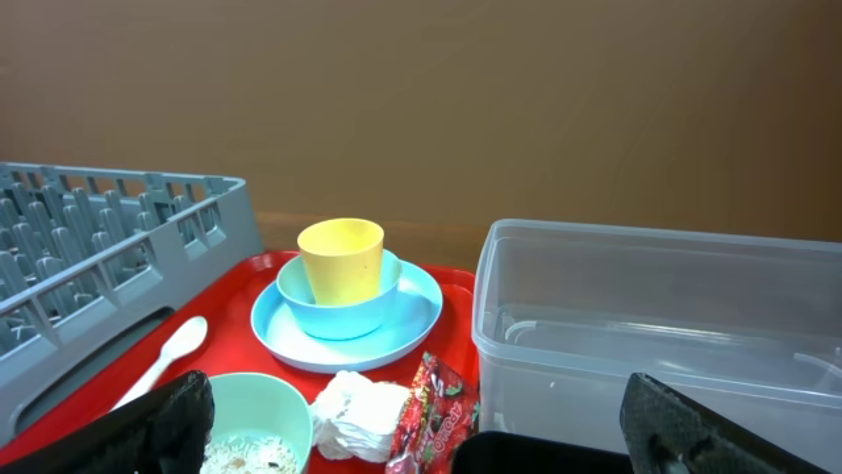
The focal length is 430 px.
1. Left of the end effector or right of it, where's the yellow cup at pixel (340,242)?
left
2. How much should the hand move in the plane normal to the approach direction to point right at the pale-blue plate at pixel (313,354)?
0.091 meters left, 0.178 meters down
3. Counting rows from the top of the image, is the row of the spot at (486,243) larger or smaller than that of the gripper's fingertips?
smaller
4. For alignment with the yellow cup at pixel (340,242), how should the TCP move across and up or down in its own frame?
0.073 meters left, 0.100 meters down
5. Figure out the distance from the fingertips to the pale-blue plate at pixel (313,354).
0.299 meters
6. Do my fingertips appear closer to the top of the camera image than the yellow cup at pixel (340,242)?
no
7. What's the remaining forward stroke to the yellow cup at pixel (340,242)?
0.287 meters
